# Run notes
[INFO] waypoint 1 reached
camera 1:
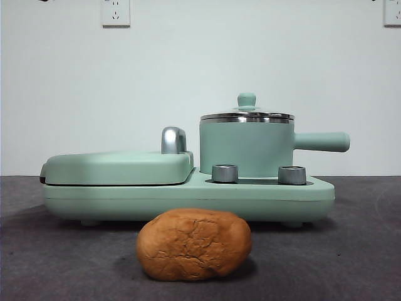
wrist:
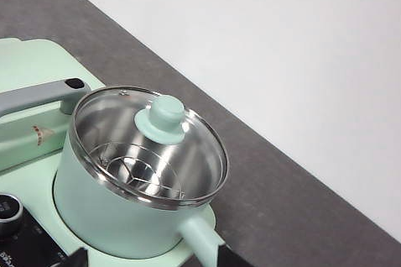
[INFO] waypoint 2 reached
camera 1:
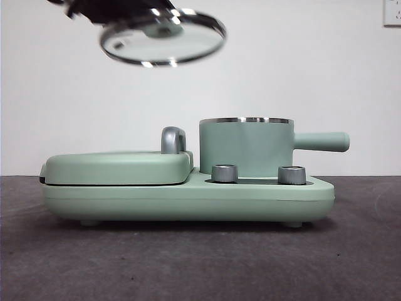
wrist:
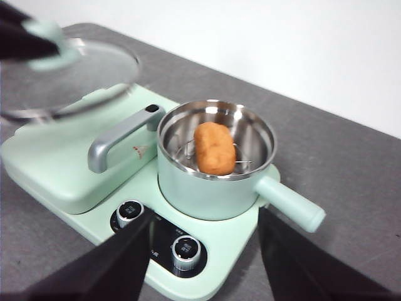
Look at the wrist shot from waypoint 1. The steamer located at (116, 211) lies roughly 8 inches from the fingertips.
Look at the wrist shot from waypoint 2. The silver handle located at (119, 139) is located 11 inches from the end effector's fingertips.
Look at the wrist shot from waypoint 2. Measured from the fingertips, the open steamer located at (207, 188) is 8 inches away.
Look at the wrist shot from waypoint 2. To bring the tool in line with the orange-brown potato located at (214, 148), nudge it right.
